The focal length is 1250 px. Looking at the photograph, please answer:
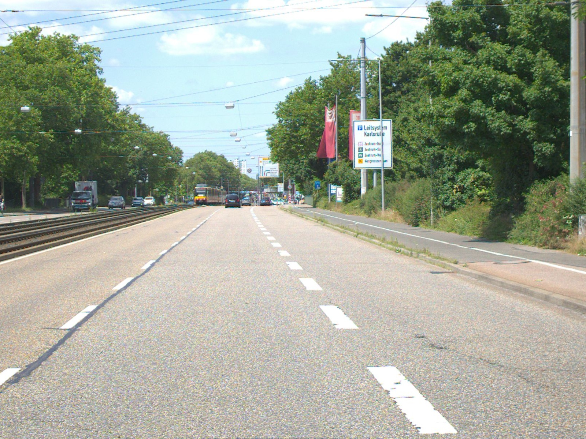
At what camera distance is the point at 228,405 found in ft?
29.9

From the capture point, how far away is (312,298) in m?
18.0

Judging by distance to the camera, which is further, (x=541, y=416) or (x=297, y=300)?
(x=297, y=300)

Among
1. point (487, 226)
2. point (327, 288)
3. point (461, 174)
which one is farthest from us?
point (461, 174)

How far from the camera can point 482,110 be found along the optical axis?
1342 inches

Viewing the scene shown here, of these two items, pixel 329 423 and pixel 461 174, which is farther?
pixel 461 174

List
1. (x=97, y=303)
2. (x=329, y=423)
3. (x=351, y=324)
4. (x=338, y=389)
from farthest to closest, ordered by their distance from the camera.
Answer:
(x=97, y=303) → (x=351, y=324) → (x=338, y=389) → (x=329, y=423)

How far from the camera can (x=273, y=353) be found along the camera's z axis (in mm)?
11938

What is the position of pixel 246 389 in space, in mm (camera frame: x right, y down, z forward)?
(-363, 1315, 9747)

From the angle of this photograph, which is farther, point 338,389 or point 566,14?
point 566,14

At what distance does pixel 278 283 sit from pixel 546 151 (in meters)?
17.4

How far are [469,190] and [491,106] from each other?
13660 mm

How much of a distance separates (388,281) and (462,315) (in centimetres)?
655

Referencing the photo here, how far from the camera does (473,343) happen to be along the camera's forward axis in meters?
12.8

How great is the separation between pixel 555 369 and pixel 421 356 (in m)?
1.32

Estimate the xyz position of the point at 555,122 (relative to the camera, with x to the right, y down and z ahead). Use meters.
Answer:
(7.09, -2.62, 34.04)

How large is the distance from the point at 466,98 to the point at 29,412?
26615mm

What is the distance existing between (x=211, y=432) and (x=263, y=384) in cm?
184

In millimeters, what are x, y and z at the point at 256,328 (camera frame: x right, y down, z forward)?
(-403, 1210, 13970)

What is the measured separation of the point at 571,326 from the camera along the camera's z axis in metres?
14.7

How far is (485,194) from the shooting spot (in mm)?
46810

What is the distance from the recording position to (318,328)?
46.0 ft

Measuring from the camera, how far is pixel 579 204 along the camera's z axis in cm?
2944
